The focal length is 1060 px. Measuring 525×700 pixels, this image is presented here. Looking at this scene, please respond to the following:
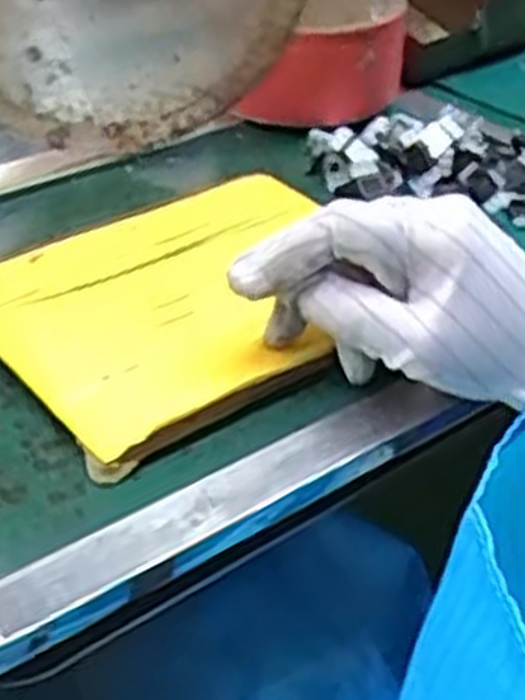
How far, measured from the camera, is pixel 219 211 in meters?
0.544

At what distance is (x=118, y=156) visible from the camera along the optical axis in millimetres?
616

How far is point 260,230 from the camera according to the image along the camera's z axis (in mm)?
537

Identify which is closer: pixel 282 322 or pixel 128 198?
pixel 282 322

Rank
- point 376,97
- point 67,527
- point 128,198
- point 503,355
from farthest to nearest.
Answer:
point 376,97 > point 128,198 > point 503,355 > point 67,527

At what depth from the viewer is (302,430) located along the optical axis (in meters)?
0.429

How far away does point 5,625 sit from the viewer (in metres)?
0.343

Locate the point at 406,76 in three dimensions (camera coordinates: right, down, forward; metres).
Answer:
(0.095, -0.181, 0.704)

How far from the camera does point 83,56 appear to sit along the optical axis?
61.9cm

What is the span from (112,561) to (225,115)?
0.334 metres

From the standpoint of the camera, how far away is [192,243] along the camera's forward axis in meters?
0.521

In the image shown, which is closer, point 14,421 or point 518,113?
point 14,421

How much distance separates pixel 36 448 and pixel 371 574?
0.229 meters

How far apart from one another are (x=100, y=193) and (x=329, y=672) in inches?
11.06

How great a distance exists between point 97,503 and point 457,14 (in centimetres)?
48.6

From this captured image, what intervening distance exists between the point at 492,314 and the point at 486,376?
0.97 inches

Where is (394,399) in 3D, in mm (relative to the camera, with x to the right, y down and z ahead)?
(54, 20, 450)

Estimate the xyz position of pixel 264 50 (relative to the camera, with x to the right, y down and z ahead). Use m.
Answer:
(0.001, -0.167, 0.588)

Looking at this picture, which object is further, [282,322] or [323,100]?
[323,100]

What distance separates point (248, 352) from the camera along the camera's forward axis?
0.453 meters

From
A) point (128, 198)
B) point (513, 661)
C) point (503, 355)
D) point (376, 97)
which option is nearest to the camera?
point (513, 661)

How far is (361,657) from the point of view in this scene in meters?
0.521

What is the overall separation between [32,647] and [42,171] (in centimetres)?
32.7
